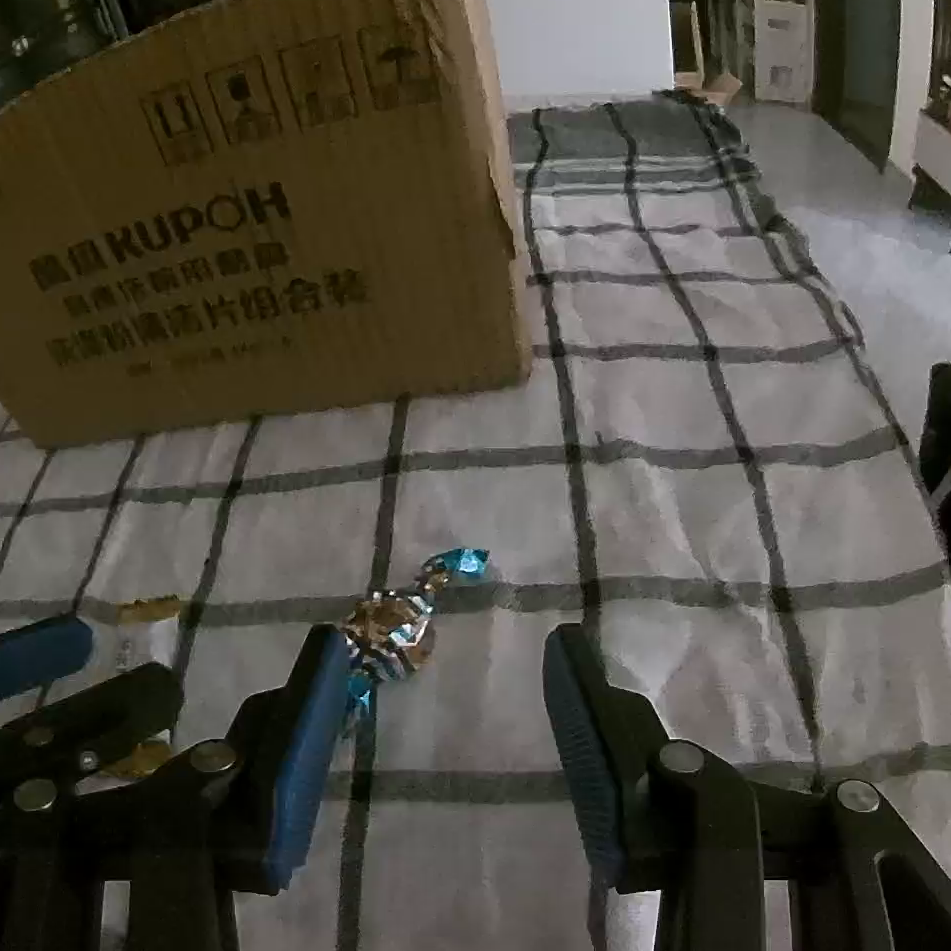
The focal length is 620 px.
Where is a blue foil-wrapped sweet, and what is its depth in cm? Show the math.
Position in the image: (388, 631)
Opposite edges: (374, 591), (430, 653)
Size in the image = sqrt((430 - 374)^2 + (653 - 591)^2) = 84 px
Physical size ≈ 2.2 cm
Distance from the camera = focal length * physical size / size in the image = 620 * 2.2 / 84 = 16.2 cm
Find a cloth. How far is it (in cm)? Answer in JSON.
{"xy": [699, 482], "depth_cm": 17.5}
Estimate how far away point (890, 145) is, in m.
1.706
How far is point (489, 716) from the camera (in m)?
0.143
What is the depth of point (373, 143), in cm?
14.7
